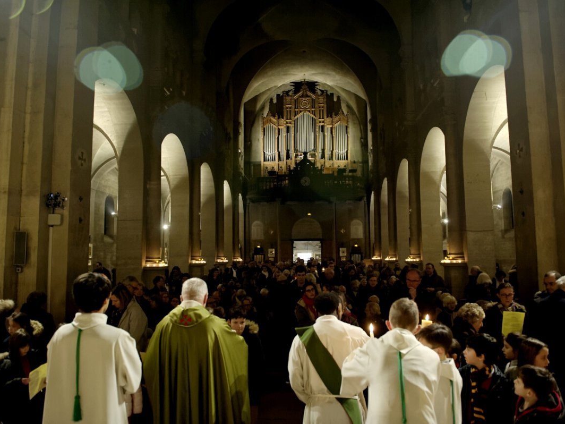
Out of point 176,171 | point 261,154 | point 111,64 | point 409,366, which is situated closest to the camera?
point 409,366

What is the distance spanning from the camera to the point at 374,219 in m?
23.9

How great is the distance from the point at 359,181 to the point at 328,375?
991 inches

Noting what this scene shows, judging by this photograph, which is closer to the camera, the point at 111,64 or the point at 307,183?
the point at 111,64

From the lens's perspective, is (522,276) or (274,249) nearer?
(522,276)

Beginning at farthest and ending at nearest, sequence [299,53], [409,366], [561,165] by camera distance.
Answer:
1. [299,53]
2. [561,165]
3. [409,366]

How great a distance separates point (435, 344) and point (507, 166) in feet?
59.0

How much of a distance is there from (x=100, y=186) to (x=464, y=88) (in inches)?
613

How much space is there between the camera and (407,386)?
275 centimetres

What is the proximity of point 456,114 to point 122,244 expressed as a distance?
925 centimetres

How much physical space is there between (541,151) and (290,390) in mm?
5382

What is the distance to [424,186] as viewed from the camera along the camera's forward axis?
14855 mm

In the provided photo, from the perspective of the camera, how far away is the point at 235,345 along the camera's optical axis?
12.7 ft

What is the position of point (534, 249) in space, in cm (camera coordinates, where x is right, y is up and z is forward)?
(399, -59, 710)

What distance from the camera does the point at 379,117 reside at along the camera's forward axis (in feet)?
70.1

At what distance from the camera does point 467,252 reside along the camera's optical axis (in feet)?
37.2

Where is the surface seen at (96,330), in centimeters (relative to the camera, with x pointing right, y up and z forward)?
(-115, -74, 281)

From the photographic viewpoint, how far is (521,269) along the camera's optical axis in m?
7.67

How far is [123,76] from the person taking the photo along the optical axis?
1038cm

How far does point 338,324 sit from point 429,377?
827 mm

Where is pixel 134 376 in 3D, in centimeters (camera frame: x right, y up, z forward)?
(-93, -104, 286)

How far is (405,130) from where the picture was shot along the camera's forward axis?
16.0 metres
